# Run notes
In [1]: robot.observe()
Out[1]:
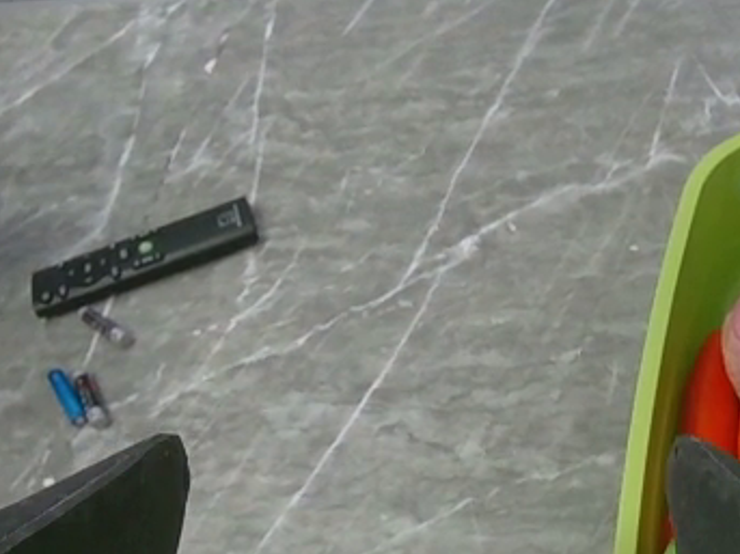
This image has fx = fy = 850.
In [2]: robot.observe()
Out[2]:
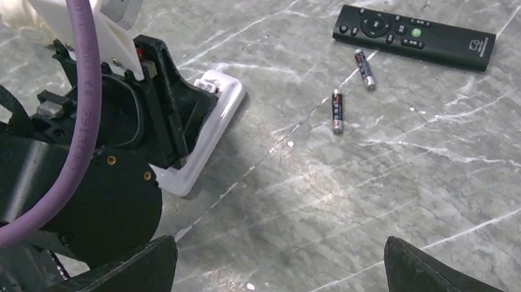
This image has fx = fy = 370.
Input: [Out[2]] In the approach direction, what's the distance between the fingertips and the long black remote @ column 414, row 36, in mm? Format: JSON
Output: {"value_mm": 268}
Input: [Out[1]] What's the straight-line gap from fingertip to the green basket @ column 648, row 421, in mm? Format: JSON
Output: {"value_mm": 230}
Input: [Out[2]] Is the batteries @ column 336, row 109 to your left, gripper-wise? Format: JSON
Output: {"value": false}
